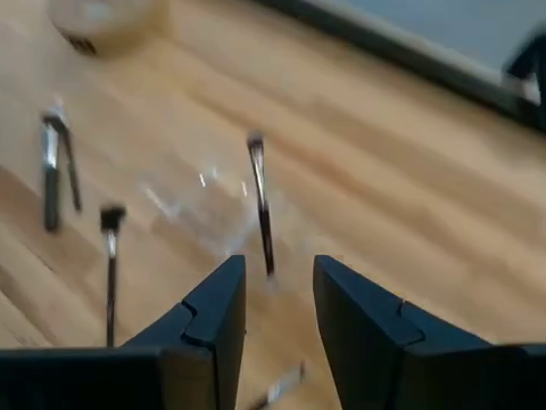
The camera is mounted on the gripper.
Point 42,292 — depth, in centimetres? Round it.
33

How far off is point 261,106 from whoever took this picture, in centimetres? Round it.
38

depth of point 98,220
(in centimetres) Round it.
35

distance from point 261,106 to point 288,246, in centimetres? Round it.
15

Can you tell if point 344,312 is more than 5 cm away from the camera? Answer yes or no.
Yes.

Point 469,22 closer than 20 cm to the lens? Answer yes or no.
No.

